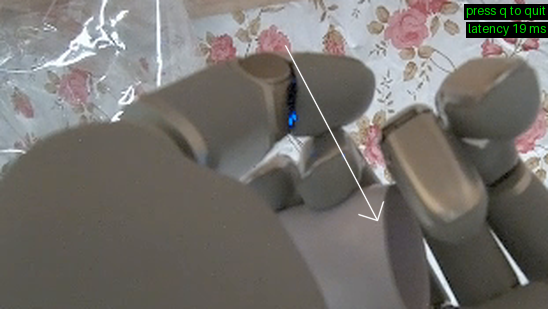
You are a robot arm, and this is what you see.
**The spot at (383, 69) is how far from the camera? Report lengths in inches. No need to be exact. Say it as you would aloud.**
twenty-two inches

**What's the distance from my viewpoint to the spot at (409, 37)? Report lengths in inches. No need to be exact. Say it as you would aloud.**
twenty-two inches

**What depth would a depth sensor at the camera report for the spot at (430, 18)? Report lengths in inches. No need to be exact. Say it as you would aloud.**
twenty-one inches

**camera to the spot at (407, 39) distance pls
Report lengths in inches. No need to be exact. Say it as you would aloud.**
twenty-two inches

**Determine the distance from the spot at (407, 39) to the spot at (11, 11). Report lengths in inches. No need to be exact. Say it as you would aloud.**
nineteen inches

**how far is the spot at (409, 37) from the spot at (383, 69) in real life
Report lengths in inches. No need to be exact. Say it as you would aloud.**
two inches

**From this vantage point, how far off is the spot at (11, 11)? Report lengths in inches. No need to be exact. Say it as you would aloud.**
twenty-two inches

